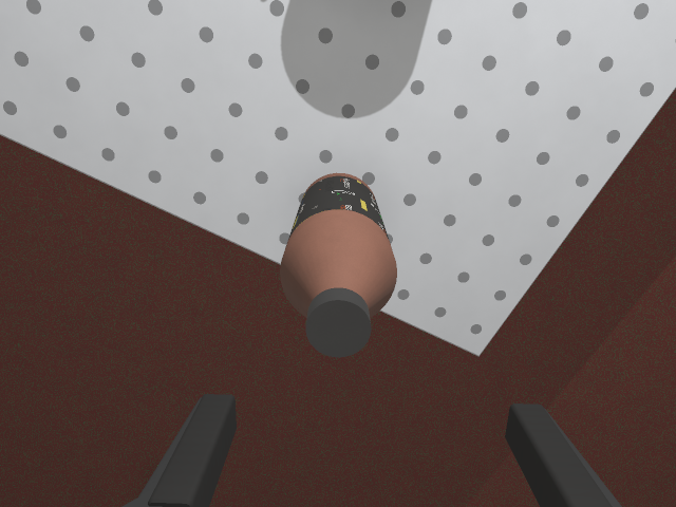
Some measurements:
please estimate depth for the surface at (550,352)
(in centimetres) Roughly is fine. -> 134 centimetres.
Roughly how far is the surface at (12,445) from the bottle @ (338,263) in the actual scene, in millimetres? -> 1778 millimetres.
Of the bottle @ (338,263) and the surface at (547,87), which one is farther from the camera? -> The surface at (547,87).
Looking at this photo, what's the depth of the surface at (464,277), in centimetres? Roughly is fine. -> 41 centimetres.
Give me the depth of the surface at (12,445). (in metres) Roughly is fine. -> 1.47 metres.
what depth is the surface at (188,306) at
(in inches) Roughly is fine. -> 51 inches.
